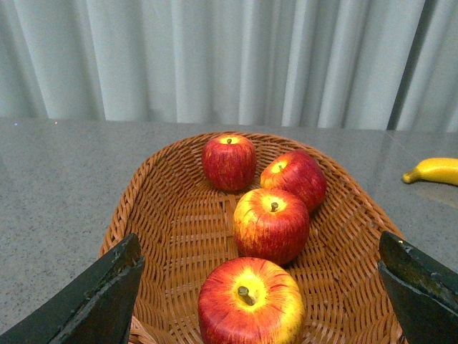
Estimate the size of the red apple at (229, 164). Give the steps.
True size ≈ 7.4 cm
Endpoints: (229, 134), (229, 190)
Apparent size = 190 - 134 = 56 px
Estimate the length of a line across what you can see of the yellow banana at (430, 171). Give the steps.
True size ≈ 3.7 cm
Endpoints: (430, 181), (431, 158)
Apparent size = √((431 - 430)² + (181 - 158)²) = 23 px
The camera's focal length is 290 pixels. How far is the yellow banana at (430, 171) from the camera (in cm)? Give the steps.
Distance from the camera = focal length × true size / apparent size = 290 × 3.7 / 23 = 46.7 cm
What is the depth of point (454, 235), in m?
0.337
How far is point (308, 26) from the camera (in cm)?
55.6
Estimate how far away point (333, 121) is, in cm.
65.7
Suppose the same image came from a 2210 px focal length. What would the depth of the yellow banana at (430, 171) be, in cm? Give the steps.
Distance from the camera = focal length × true size / apparent size = 2210 × 3.7 / 23 = 355.5 cm
